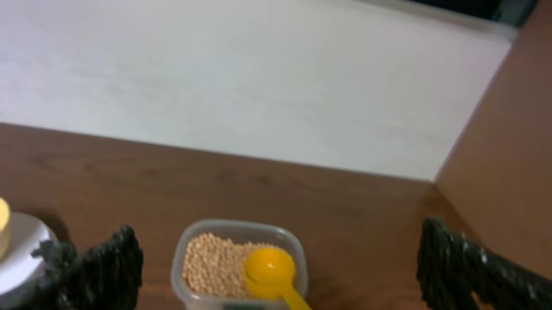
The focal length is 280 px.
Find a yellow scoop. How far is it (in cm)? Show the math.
Location: (269, 268)
Edge pixels: (250, 291), (294, 275)
Span in the image = sqrt((294 - 250)**2 + (291 - 275)**2) = 47 px
Actual span ~ 5.6 cm
Distance = focal length * actual span / span in the image = 280 * 5.6 / 47 = 33.4 cm
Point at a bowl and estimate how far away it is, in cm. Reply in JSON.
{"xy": [244, 232], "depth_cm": 39.3}
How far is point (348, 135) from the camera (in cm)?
67.0
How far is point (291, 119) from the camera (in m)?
0.631
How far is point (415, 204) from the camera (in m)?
0.641
